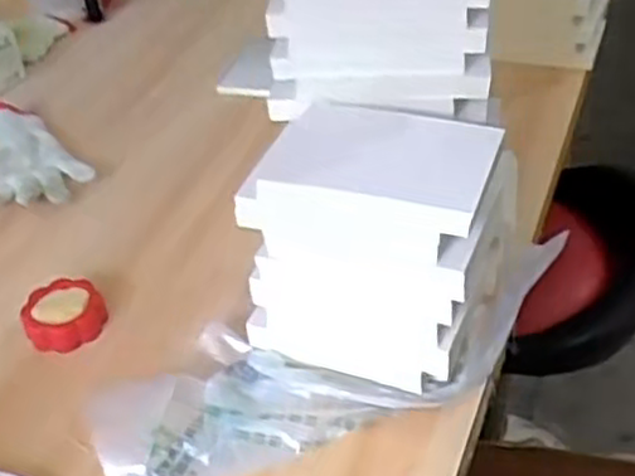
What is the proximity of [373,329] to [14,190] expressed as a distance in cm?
45.4

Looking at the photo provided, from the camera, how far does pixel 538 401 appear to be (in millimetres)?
1639

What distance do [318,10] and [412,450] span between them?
1.011 ft

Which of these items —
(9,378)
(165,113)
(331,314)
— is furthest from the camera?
(165,113)

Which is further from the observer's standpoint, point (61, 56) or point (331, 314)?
point (61, 56)

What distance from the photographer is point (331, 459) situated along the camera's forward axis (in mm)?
586

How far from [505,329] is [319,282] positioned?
0.17 meters

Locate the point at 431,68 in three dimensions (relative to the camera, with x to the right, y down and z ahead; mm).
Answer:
(79, -117, 598)

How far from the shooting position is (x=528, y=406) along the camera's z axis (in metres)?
1.65

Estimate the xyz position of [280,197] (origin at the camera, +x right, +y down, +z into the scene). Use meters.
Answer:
(-0.023, -0.026, 0.540)

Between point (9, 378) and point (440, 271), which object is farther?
point (9, 378)

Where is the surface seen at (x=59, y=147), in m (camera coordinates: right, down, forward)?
(-0.280, -0.098, 0.931)

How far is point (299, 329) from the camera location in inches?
24.32

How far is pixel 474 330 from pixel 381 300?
0.18 meters

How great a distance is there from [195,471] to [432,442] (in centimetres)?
16.5

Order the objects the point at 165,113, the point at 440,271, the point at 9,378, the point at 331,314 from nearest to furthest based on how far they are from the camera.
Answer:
the point at 440,271
the point at 331,314
the point at 9,378
the point at 165,113

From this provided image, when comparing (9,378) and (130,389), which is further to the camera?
(9,378)

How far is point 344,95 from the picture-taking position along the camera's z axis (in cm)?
60.6

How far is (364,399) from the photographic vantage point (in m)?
0.61

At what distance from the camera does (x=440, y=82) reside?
604 mm

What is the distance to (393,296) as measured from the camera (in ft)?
1.84

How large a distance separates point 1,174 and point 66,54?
1.080 ft

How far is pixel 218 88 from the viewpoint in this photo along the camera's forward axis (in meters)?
1.04
